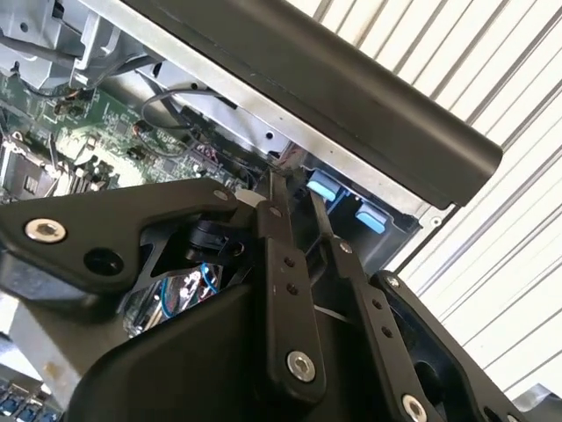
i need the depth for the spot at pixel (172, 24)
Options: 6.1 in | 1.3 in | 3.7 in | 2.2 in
6.1 in
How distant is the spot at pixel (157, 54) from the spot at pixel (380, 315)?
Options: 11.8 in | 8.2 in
8.2 in
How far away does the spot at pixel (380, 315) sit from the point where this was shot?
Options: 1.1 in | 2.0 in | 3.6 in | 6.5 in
3.6 in
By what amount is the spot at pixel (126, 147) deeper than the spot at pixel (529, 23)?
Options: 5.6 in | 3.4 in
3.4 in
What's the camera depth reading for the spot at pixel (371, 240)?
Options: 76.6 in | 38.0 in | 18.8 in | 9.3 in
9.3 in
